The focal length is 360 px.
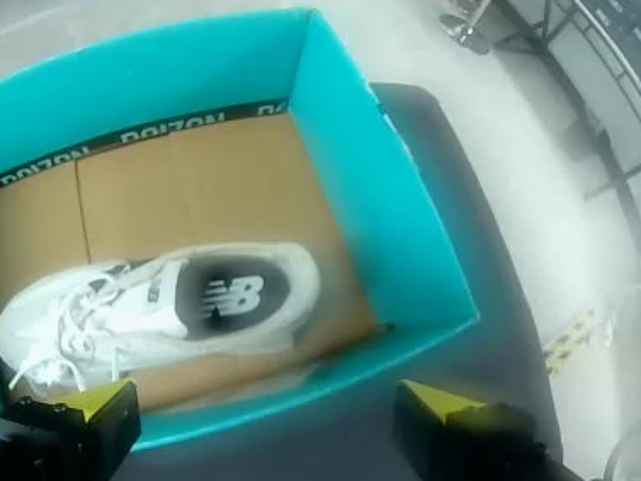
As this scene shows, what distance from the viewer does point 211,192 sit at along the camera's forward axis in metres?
0.354

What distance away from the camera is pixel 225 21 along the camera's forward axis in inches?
9.90

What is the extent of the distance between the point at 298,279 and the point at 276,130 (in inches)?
8.74

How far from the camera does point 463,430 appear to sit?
0.068 metres

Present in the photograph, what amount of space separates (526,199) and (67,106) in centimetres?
183.6

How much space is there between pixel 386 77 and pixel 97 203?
156.5 centimetres

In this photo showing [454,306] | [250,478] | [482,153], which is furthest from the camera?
[482,153]

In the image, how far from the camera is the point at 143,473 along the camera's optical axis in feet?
0.836

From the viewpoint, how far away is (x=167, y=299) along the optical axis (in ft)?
0.649

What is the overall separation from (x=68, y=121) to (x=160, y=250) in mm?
161

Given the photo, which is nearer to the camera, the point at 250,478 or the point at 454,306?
the point at 454,306

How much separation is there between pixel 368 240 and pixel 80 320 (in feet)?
0.820

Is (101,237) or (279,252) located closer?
(279,252)

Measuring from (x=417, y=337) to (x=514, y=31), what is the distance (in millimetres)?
2989

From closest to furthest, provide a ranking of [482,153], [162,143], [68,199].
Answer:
[68,199] → [162,143] → [482,153]

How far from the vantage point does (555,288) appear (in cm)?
147.5

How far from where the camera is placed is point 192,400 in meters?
0.280

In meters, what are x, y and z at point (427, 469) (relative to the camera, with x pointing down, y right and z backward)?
(0.059, 0.030, -0.078)

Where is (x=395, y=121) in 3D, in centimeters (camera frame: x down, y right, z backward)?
(-15.6, 10.1, -45.1)

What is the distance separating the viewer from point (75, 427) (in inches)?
2.29

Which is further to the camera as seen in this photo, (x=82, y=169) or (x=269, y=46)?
(x=82, y=169)

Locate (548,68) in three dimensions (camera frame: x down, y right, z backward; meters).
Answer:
(-1.329, 1.822, -2.154)

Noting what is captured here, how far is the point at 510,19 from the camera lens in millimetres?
2251
